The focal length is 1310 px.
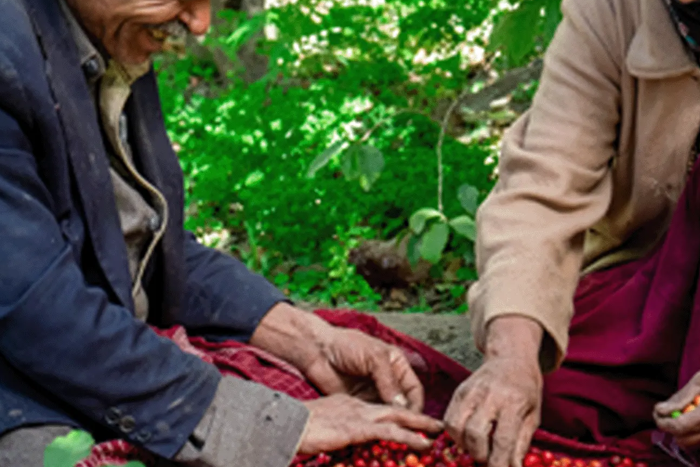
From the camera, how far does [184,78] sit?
618 centimetres

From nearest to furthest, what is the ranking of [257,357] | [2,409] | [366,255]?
[2,409]
[257,357]
[366,255]

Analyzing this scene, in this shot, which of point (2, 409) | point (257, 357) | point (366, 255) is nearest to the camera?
point (2, 409)

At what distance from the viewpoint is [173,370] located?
106 inches

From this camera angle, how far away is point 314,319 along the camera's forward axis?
128 inches

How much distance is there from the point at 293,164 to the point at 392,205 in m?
0.41

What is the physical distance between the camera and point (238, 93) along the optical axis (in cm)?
550

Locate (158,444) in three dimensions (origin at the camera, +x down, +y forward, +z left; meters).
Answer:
(0.43, 2.68, 0.39)

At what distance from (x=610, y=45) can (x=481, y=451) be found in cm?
107

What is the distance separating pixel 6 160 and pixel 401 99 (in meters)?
3.00

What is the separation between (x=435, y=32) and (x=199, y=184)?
1089mm

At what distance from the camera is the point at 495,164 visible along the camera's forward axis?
16.0 feet

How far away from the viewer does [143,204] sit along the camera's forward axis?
3002mm

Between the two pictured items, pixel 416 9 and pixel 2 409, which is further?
pixel 416 9

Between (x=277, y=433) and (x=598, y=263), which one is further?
(x=598, y=263)

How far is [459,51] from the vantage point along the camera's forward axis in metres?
5.34

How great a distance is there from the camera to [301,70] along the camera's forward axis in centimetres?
533

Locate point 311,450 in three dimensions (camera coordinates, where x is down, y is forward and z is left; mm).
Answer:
(467, 2822, 83)

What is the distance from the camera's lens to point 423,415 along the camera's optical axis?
2974 mm

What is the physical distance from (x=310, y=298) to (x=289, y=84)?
150cm

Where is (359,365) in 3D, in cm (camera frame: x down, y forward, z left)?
(32, 317, -2)

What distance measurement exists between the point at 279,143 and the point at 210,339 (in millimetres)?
1893
